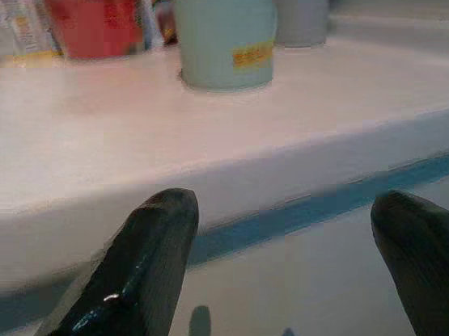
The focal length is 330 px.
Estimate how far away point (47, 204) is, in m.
0.128
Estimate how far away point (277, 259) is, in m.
0.227
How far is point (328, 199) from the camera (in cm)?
22.3
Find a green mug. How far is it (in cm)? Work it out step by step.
Position in the image: (226, 31)
Opposite edges: (177, 33), (275, 33)
Size in the image = 275 - 177 = 98 px
Physical size: about 7.9 cm
Depth = focal length * physical size / size in the image = 330 * 7.9 / 98 = 26.6 cm
